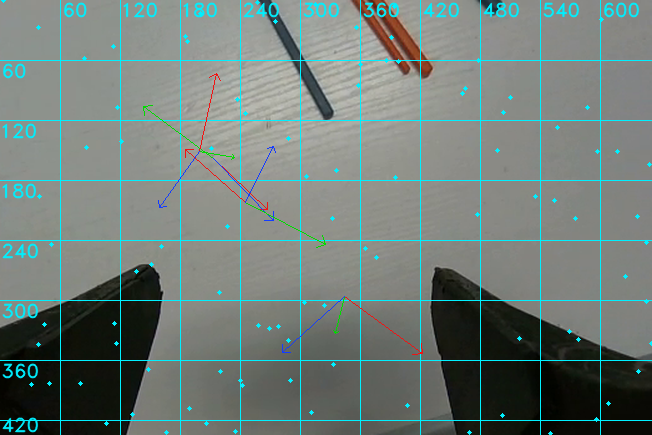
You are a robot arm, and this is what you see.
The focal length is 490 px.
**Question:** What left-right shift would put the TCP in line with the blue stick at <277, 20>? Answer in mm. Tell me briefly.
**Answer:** Probably 16 millimeters left.

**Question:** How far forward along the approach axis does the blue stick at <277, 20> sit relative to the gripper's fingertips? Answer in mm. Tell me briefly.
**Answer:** 192 millimeters more.

